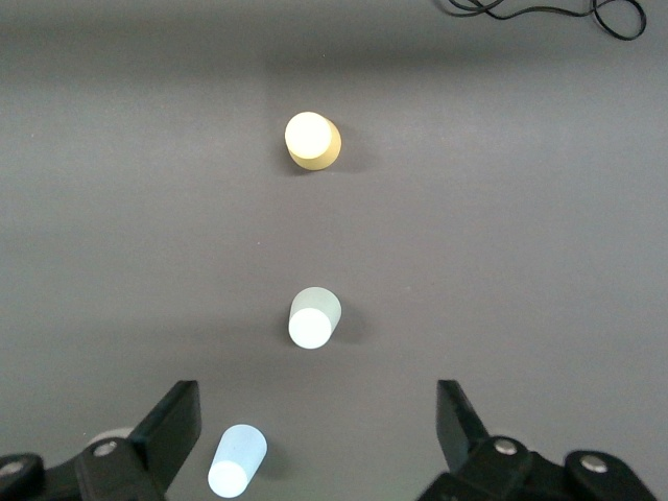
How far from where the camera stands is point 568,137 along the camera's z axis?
22.10 inches

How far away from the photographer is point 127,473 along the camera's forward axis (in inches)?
3.63

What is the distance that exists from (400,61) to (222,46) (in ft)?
0.819

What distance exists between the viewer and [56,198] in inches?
23.83

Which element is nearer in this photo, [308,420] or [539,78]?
[539,78]

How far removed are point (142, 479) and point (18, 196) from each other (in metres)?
0.695

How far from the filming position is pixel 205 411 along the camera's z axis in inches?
25.40

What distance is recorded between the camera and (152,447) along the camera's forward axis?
0.381 ft

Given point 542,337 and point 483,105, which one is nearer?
point 483,105

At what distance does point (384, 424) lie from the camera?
0.635m

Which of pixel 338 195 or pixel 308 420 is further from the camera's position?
pixel 308 420

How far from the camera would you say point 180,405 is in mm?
133

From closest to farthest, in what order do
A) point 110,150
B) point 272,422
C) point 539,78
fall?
point 539,78 → point 110,150 → point 272,422

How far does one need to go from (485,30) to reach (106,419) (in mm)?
824

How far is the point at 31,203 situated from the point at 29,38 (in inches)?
9.27

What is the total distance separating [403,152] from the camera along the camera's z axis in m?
0.574

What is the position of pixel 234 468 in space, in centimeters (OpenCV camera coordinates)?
(-14.4, 30.3, 56.3)

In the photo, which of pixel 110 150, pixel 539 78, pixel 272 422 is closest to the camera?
pixel 539 78

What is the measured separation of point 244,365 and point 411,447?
0.966 ft

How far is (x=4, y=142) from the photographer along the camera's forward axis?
59.6 centimetres

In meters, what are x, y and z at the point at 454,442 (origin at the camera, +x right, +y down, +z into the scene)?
(0.037, 0.060, 0.126)

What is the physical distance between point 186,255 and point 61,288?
0.211 m

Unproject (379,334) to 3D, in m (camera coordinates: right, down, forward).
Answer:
(0.065, 0.125, 0.614)
